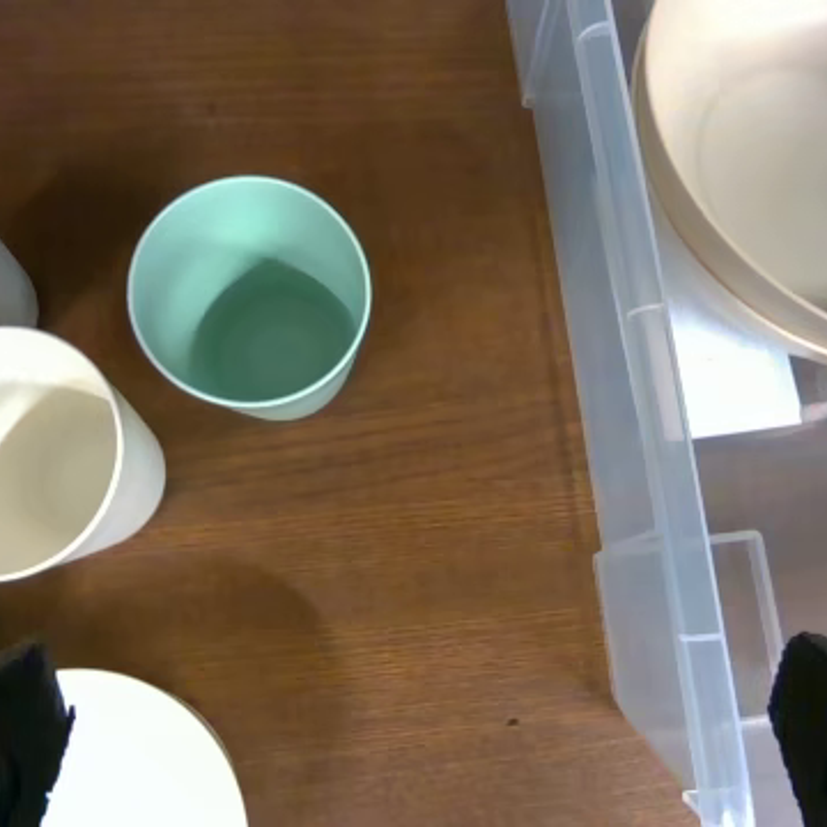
<question>In the photo, do the fingertips sit to the right or to the left of the white cup at 14,449?</question>
<answer>right</answer>
<question>Up or down in the image: which way must the white cup at 14,449 move to reach the green cup at 249,272?</question>
<answer>up</answer>
<question>Which direction, right or left, would a robot push the green cup at 249,272 to get it to the white cup at 14,449?</question>
<answer>left</answer>
<question>Would the fingertips overshoot the green cup at 249,272 if the gripper advanced 5 in? Return a boolean.</question>
<answer>false</answer>
